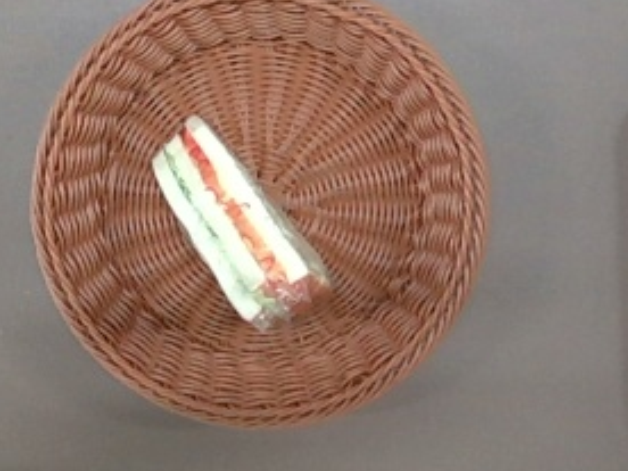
Point (463, 469) and point (167, 42): which is further from the camera?
Answer:
point (463, 469)
i need the depth for point (433, 360)
I need it in centimeters. Roughly is fine. Number only.
Answer:
65
what is distance of point (460, 326) to the camera
I need it in centimeters. Roughly is fine. Number only.
Answer:
64
Check whether the distance from the camera to point (494, 349) exceeds 29 cm. Return a boolean.
Answer:
True
Guess how far point (433, 392) is from the lens. I need it in centimeters. Roughly is fine. Number only.
Answer:
65
Report the depth value at point (299, 365). I need it in centimeters. Roughly is fine. Number only.
Answer:
62
